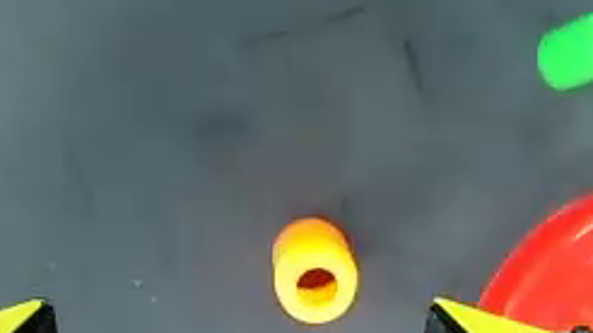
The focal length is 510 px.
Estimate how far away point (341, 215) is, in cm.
21.2
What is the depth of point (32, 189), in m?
0.23
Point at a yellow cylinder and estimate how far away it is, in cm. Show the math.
Position in the image: (312, 254)
Endpoints: (276, 275), (355, 266)
Span in pixels = √((355 − 276)² + (275 − 266)²) = 80 px
Real span ≈ 2.6 cm
Depth = focal length × real span / span in pixels = 510 × 2.6 / 80 = 16.6 cm
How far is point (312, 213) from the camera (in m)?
0.21
